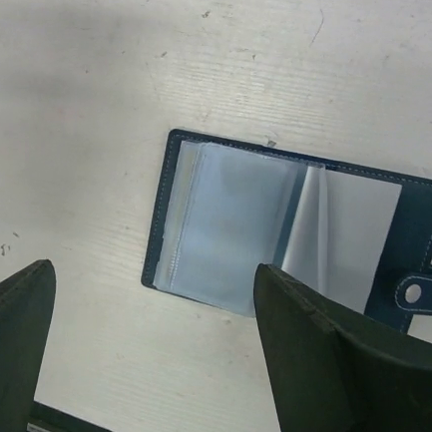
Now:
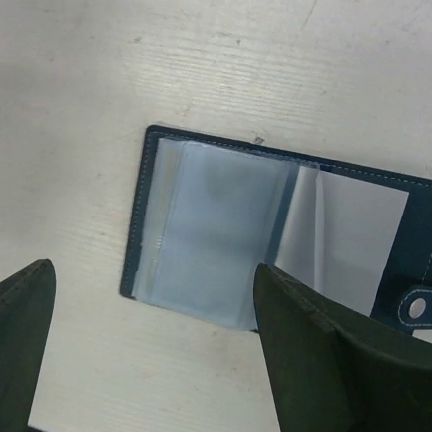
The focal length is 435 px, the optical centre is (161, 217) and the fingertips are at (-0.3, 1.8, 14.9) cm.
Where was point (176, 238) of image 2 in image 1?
[194, 232]
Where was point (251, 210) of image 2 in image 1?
[263, 205]
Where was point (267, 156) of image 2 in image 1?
[278, 157]
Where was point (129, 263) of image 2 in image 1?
[151, 255]
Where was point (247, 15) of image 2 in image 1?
[262, 33]
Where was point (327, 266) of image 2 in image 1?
[331, 257]
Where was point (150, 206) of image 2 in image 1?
[171, 202]
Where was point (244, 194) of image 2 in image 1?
[257, 191]
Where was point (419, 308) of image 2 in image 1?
[415, 294]
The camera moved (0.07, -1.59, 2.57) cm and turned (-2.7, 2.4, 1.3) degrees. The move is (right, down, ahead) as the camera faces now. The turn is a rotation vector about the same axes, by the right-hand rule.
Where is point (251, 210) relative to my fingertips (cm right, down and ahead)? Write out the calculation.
Same point in image 1: (263, 205)
Lens distortion: small
With the camera's turn undone = (263, 205) rotated by (2.7, -2.4, -1.3) degrees = (244, 183)
Shift in y = 183 - 210 = -27 px
Pixels from centre = 183 - 217 = -34 px
Depth = (focal length · move down - pixels from centre · move ahead) / shift = (435 · (-1.59) - (-34) · 2.57) / (-27) = (-691.65 - (-87.38)) / (-27) = -604.27 / (-27) = 22.4 cm
Right of the camera = (x - centre x) · depth / focal length = (251 - 161) · 22.4 / 435 = 4.6 cm
Down from the camera = (y - centre y) · depth / focal length = (210 - 217) · 22.4 / 435 = -0.4 cm
From the fingertips = (right, down, depth) - fingertips = (4.6, -0.4, 22.4) - (-0.3, 1.8, 14.9) = (4.9, -2.2, 7.5) cm
Between the fingers? no
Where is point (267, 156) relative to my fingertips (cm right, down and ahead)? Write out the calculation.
Same point in image 1: (278, 157)
Lens distortion: small
With the camera's turn undone = (278, 157) rotated by (2.7, -2.4, -1.3) degrees = (258, 134)
Shift in y = 134 - 156 = -22 px
Pixels from centre = 134 - 217 = -83 px
Depth = (focal length · move down - pixels from centre · move ahead) / shift = (435 · (-1.59) - (-83) · 2.57) / (-22) = (-691.65 - (-213.31)) / (-22) = -478.34 / (-22) = 21.7 cm
Right of the camera = (x - centre x) · depth / focal length = (267 - 161) · 21.7 / 435 = 5.3 cm
Down from the camera = (y - centre y) · depth / focal length = (156 - 217) · 21.7 / 435 = -3.0 cm
From the fingertips = (right, down, depth) - fingertips = (5.3, -3.0, 21.7) - (-0.3, 1.8, 14.9) = (5.6, -4.8, 6.8) cm
Between the fingers? no
